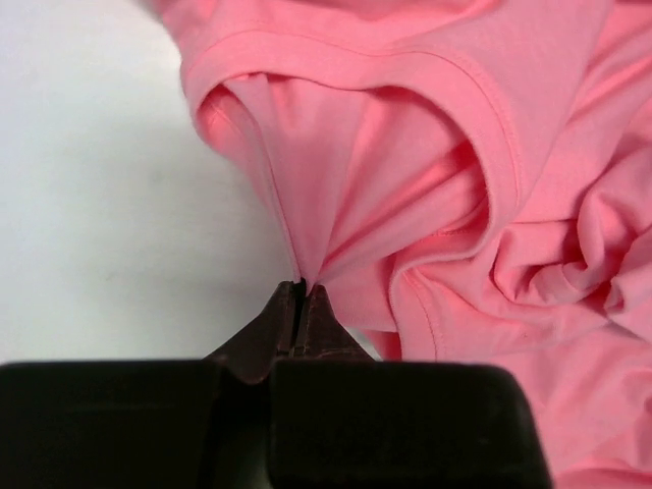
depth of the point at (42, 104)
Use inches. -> 6.3 inches
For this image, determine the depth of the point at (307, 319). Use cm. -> 10.6 centimeters
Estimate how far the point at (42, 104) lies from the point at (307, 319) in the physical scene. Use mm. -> 145 millimeters
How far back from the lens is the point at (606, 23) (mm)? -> 154 millimeters
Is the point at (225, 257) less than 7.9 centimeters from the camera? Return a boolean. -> false
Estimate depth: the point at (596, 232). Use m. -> 0.161 meters
